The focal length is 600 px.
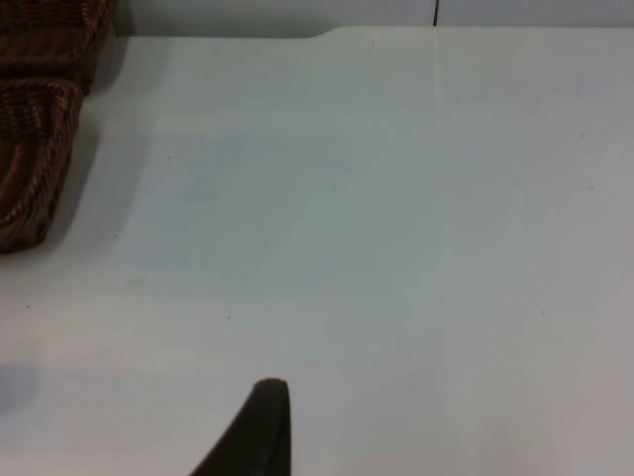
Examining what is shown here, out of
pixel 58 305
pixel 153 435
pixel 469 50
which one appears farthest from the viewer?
pixel 469 50

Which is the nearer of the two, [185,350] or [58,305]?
[185,350]

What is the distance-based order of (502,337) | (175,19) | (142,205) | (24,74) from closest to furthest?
(502,337)
(142,205)
(24,74)
(175,19)

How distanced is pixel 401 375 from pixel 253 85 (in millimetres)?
380

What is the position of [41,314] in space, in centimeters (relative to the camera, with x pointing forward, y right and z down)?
(47.8, -21.6, 4.7)

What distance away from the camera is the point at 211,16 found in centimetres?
74.2

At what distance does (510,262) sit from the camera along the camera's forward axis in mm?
497

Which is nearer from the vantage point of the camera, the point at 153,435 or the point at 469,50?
the point at 153,435

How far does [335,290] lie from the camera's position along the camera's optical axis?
1.587 feet

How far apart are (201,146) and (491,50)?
351mm

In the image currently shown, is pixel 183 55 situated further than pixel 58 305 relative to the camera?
Yes

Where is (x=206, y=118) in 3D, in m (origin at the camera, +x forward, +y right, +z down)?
(0.630, -0.114, -0.142)

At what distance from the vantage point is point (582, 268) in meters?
0.49

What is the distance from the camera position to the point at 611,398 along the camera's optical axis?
41.8 cm

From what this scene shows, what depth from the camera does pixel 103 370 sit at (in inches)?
17.49

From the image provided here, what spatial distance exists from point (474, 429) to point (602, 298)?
157mm

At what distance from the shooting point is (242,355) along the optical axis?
0.45 metres

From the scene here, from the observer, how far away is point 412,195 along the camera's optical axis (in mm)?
549

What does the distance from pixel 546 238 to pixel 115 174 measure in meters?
0.40

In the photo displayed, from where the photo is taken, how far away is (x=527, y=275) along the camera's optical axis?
0.49m

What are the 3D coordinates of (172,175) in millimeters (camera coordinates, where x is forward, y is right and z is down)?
(577, -136, -76)

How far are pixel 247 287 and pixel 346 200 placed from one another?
127 millimetres

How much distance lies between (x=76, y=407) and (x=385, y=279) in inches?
9.78
